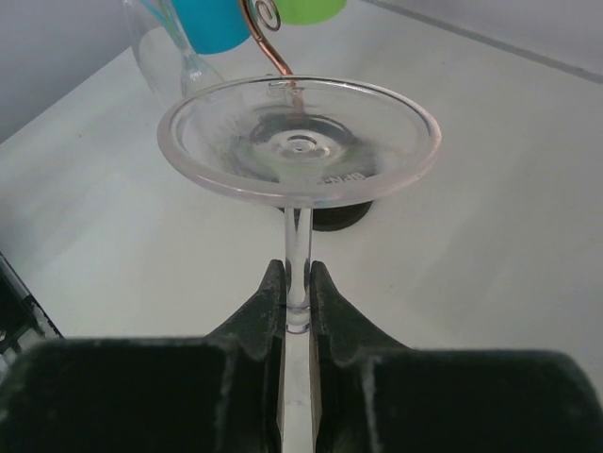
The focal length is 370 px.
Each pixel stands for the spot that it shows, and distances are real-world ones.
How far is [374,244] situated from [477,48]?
377 mm

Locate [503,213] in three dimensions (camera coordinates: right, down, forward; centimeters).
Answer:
(23.6, -1.5, 43.3)

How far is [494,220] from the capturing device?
431 millimetres

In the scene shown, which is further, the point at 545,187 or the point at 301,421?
the point at 545,187

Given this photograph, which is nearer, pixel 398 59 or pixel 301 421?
pixel 301 421

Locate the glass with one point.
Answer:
(300, 142)

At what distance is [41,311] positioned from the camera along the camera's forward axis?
0.458 m

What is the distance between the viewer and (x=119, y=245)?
1.601 ft

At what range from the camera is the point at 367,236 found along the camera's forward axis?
44.4 cm

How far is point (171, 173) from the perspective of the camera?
0.534 meters

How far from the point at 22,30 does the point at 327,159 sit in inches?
30.72

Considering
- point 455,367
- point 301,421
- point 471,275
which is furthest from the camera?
point 471,275

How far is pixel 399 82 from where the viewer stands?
0.557 meters

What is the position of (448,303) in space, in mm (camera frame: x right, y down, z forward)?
(155, 83, 393)

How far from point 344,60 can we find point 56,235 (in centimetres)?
50.8

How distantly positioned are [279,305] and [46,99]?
82.0 centimetres

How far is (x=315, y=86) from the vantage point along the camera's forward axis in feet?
0.385

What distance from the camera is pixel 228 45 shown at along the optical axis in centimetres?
37.2
